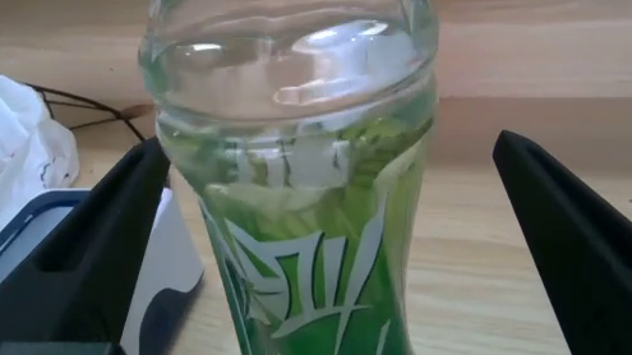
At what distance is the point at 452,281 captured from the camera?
25.8cm

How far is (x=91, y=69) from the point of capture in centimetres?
55.5

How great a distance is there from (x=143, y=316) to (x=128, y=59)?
0.436 meters

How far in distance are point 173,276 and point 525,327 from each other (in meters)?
0.194

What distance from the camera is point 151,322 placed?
0.205m

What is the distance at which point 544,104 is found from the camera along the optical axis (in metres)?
0.404

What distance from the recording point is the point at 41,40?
546 millimetres

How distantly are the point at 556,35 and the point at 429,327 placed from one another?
11.79 inches

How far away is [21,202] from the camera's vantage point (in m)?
0.306

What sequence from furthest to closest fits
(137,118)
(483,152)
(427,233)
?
(137,118) → (483,152) → (427,233)

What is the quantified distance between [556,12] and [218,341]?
0.383m

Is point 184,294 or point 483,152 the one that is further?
point 483,152

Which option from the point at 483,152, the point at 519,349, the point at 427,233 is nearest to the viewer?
the point at 519,349

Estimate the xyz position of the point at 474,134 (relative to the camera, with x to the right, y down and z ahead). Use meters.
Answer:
(0.143, -0.039, 0.378)

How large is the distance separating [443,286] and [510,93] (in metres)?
0.252

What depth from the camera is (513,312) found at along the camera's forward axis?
0.236m

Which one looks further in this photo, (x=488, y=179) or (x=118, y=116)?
(x=118, y=116)

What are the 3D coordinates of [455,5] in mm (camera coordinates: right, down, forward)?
(128, -160, 379)

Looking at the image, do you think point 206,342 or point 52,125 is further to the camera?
point 52,125

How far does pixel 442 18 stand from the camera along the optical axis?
38.9 cm

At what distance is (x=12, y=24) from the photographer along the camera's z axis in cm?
54.3

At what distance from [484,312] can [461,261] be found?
0.126 feet

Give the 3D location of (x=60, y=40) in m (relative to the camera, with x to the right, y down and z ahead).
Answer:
(-0.350, -0.188, 0.539)
